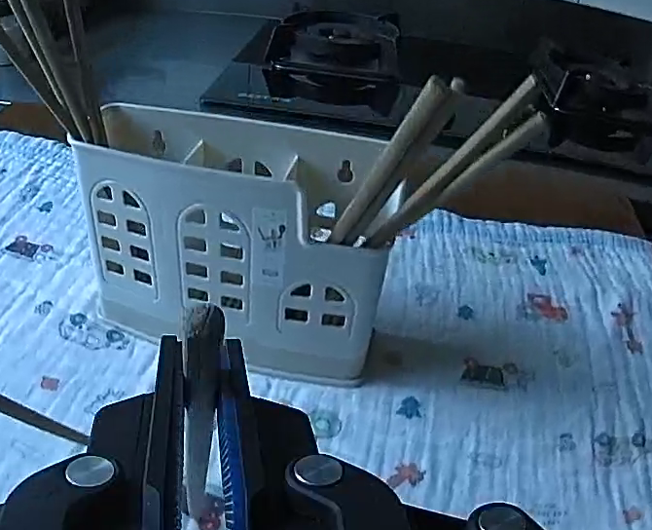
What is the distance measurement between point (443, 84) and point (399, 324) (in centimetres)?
24.9

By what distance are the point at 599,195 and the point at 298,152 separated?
441mm

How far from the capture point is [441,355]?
41.9cm

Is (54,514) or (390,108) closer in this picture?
(54,514)

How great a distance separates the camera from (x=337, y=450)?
1.133 ft

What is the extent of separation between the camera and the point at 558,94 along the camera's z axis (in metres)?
0.844

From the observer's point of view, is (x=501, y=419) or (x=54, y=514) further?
(x=501, y=419)

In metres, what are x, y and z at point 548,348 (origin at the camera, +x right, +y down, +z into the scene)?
(0.172, 0.065, 0.435)

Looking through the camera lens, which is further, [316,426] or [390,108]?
[390,108]

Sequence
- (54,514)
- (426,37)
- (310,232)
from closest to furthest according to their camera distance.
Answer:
(54,514) < (310,232) < (426,37)

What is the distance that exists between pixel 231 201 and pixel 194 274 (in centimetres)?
6.3

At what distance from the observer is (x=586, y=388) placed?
0.405 m

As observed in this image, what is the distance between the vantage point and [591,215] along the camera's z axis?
60.1cm

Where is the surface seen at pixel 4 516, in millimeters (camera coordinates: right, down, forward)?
(-38, 33, 63)

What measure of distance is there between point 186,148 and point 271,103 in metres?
0.423

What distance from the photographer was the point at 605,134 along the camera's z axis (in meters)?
0.828

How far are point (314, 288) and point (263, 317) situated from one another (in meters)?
0.041

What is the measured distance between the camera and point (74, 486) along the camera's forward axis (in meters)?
0.070

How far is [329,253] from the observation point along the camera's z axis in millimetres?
330

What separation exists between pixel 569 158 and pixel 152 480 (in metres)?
0.777

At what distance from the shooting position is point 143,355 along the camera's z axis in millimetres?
390

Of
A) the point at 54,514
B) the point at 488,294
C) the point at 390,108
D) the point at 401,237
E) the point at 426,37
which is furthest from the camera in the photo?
the point at 426,37

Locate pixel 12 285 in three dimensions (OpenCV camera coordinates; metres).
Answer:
(-0.244, 0.020, 0.425)
